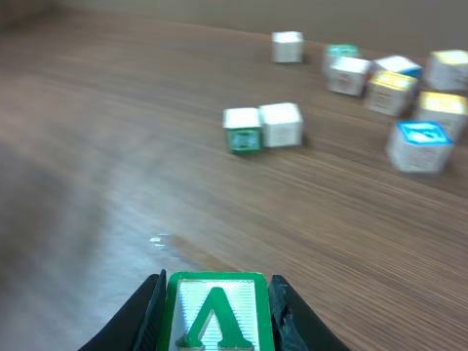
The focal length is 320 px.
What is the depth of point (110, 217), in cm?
26.5
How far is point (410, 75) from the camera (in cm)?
32.4
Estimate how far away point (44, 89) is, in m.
0.455
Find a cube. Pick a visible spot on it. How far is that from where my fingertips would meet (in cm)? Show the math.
Where the fingertips would meet: at (218, 291), depth ~ 9.5 cm
Cube: at (420, 144), depth ~ 24.3 cm
Ahead = object depth - fingertip depth = 24.3 - 9.5 = 14.8 cm
Right of the fingertips ~ 15.6 cm
Down from the fingertips ~ -5.8 cm
Distance = sqrt(ahead**2 + right**2 + down**2) = sqrt(14.8**2 + 15.6**2 + (-5.8)**2) = 22.3 cm
